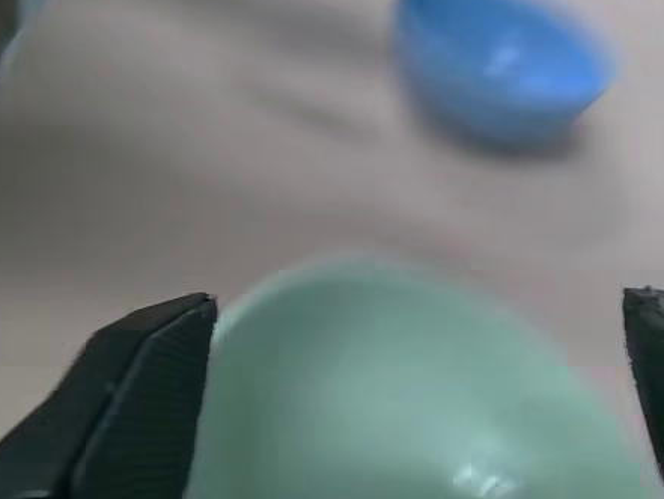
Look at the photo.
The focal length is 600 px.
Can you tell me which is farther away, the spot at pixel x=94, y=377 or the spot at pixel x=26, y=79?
The spot at pixel x=26, y=79
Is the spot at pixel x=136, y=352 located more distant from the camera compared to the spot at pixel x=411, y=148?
No
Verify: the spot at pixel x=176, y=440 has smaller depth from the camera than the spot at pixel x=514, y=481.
Yes
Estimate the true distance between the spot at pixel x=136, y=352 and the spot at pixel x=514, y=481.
6.8 inches
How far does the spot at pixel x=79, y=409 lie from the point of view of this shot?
2.6 inches
